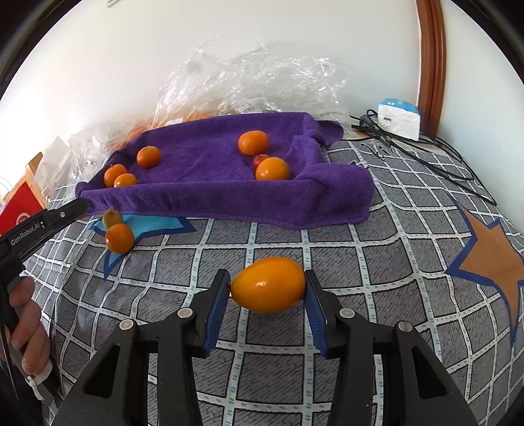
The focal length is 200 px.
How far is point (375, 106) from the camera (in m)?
0.402
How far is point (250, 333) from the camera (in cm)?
11.4
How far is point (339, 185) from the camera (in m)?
0.150
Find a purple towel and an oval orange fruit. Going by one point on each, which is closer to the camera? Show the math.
Purple towel: at (202, 176), depth ~ 23.7 cm
Oval orange fruit: at (273, 167), depth ~ 18.7 cm
Compare the depths: 18.7 < 23.7
Closer to the camera: oval orange fruit
